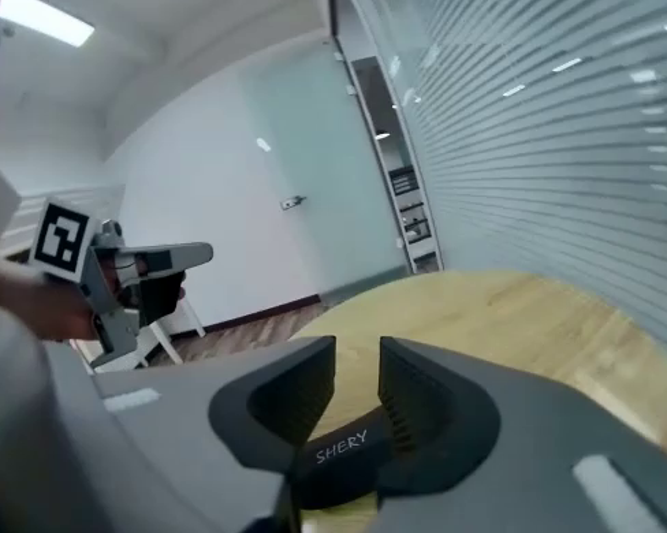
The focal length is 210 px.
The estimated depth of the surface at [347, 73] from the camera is 1.25 m.
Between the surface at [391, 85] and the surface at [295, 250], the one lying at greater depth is the surface at [295, 250].
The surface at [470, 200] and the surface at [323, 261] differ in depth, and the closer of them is the surface at [470, 200].
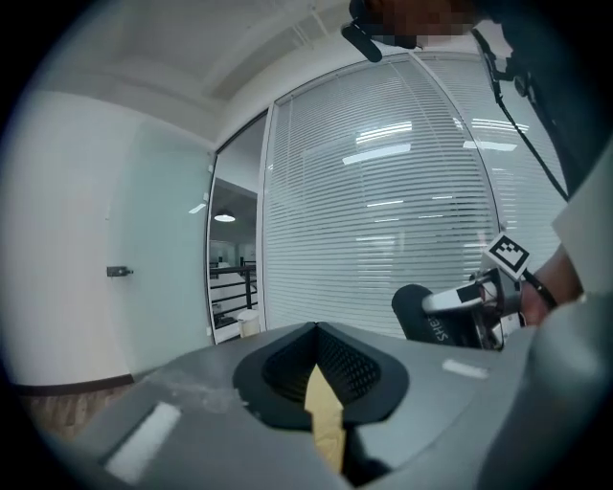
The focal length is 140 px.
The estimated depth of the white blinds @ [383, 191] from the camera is 0.53 m.
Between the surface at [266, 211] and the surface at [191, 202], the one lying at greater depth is the surface at [191, 202].
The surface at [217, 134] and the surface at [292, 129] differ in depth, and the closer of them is the surface at [292, 129].
